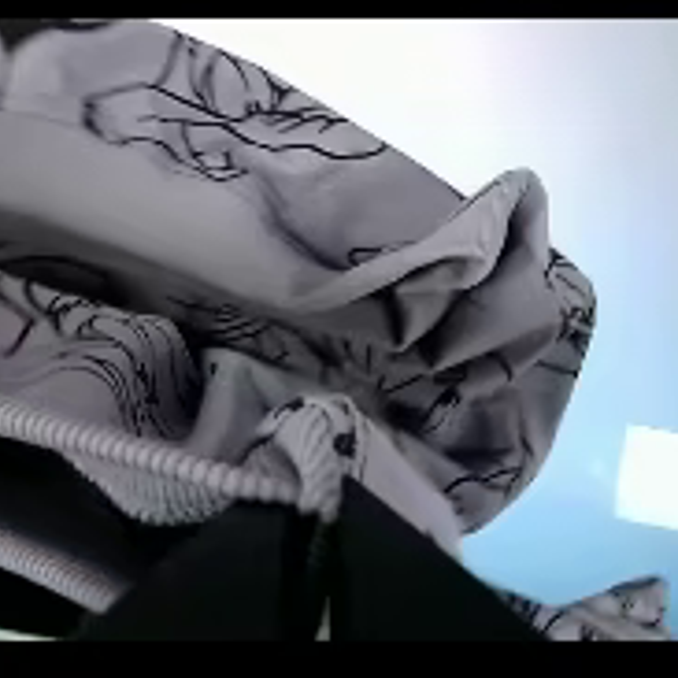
Tell me how far it is between the spot at (253,261) and the spot at (665,539). Report lengths in centimeters. A rough figure will do. Leave out the unit.
Answer:
27
How far from the camera would you say the spot at (98,75) is, in centimeters? A rough figure will do. Leave out the unit.
Answer:
40
What's the depth of the spot at (665,539) in this frame, in centimeters? A rough figure will do. Leave out the unit.
Answer:
47
